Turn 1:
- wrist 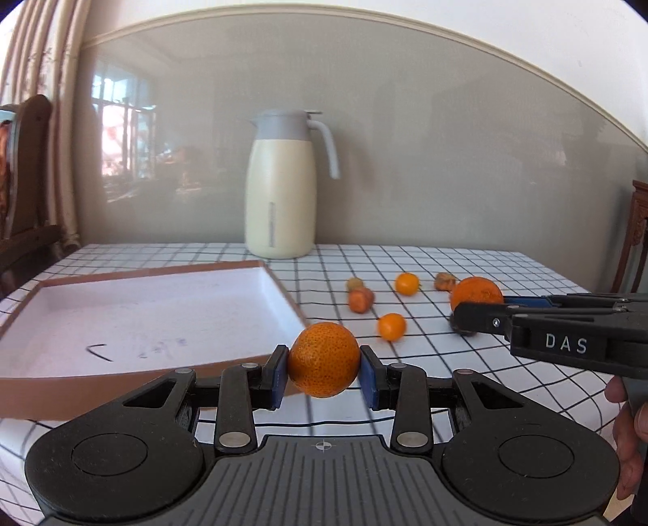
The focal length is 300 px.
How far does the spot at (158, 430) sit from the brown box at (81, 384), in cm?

17cm

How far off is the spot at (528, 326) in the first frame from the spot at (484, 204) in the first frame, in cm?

70cm

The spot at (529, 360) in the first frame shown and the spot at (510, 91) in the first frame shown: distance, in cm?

72cm

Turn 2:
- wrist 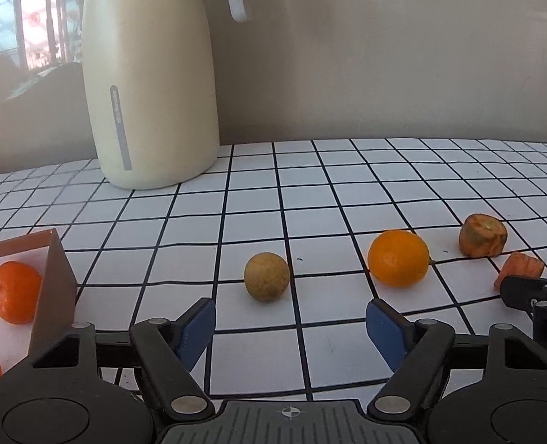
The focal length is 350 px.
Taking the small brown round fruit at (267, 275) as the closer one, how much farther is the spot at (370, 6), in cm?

17cm

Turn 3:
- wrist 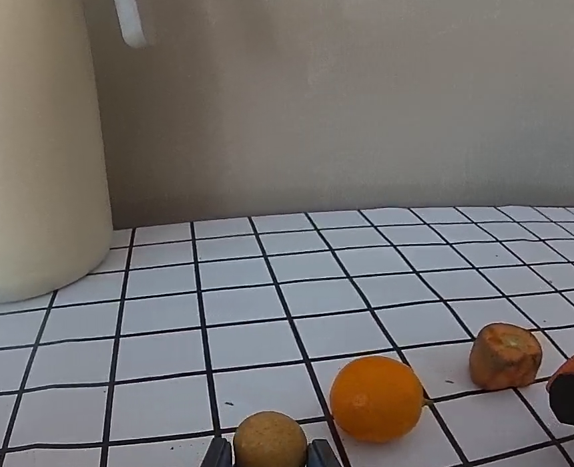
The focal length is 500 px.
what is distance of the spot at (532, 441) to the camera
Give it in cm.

18cm

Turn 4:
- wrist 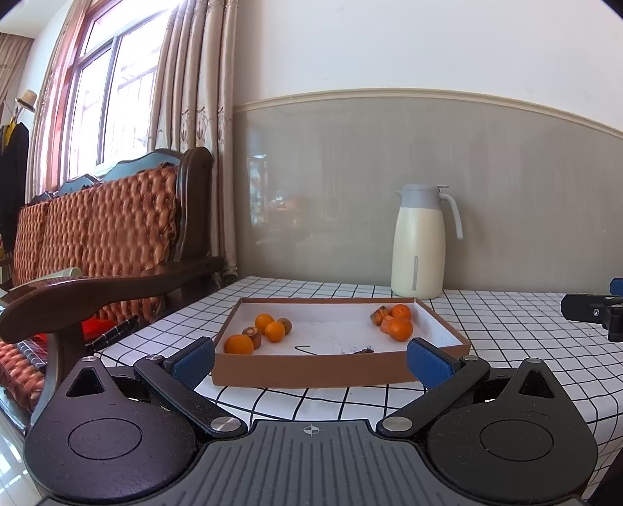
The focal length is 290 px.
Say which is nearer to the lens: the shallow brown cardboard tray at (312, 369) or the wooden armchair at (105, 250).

The shallow brown cardboard tray

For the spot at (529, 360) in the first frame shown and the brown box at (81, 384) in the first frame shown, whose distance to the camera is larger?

The spot at (529, 360) in the first frame shown

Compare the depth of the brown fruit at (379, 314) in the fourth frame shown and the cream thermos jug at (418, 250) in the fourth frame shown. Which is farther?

The cream thermos jug

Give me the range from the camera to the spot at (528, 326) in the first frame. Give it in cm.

11cm

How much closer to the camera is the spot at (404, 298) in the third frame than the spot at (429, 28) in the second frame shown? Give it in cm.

7cm

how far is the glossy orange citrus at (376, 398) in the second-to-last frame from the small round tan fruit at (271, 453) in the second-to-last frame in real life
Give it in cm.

6cm

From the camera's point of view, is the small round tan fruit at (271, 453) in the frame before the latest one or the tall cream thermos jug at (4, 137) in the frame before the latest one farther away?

The tall cream thermos jug

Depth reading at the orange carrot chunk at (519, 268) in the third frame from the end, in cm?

17cm

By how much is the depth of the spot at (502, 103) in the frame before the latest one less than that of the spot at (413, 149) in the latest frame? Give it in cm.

29cm

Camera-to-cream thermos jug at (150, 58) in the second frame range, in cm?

26cm

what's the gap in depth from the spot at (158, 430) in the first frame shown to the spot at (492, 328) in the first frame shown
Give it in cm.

9cm

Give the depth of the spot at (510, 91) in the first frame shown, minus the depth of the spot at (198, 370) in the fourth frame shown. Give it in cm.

47cm

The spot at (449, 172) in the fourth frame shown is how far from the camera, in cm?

72cm

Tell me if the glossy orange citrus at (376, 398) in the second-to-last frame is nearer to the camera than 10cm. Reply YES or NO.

NO

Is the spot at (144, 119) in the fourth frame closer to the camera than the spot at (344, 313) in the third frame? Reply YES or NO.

NO

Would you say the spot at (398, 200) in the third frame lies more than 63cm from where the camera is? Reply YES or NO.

NO

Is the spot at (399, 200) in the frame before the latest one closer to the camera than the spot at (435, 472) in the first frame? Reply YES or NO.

NO

